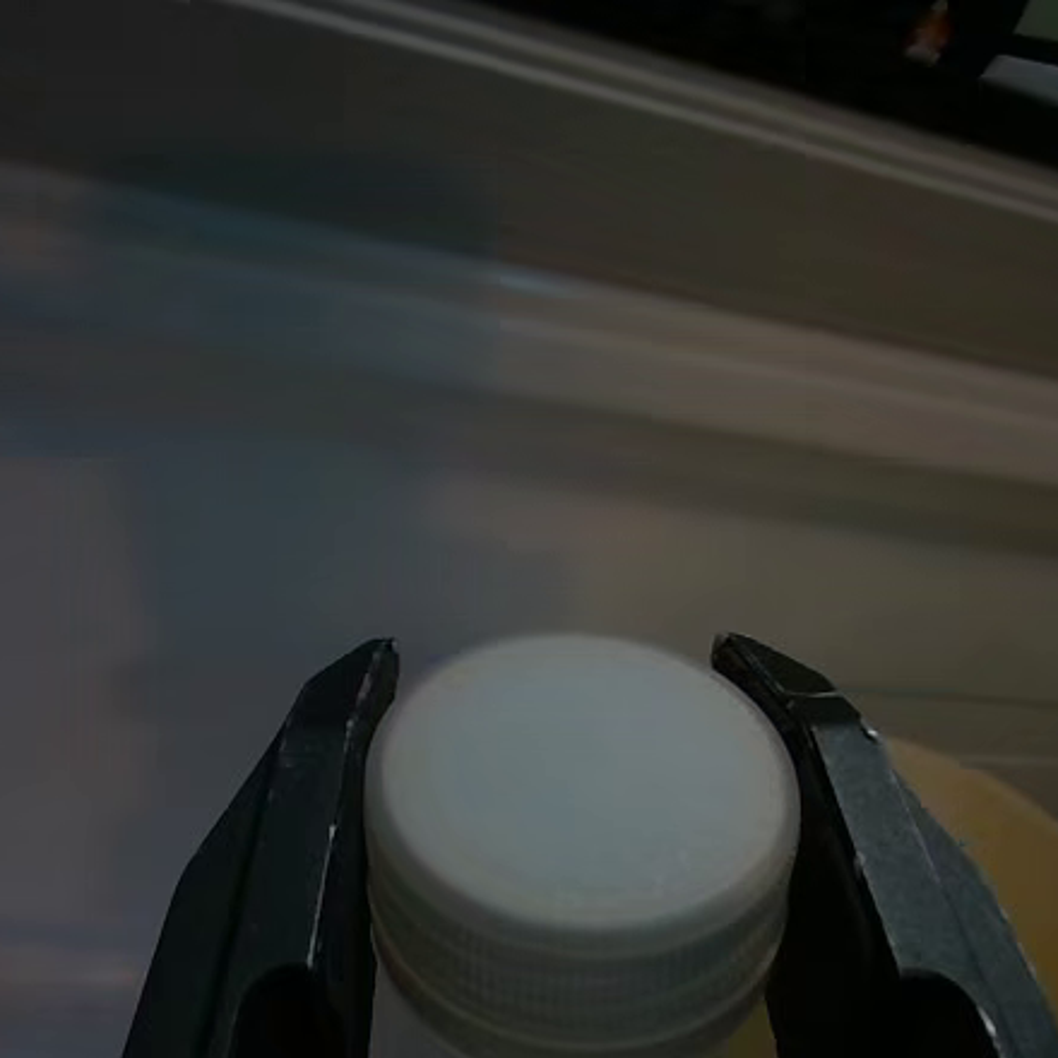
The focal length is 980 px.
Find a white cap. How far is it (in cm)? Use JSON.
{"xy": [580, 804], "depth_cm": 7.5}
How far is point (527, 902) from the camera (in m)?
0.068
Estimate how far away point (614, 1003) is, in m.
0.070
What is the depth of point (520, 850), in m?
0.071
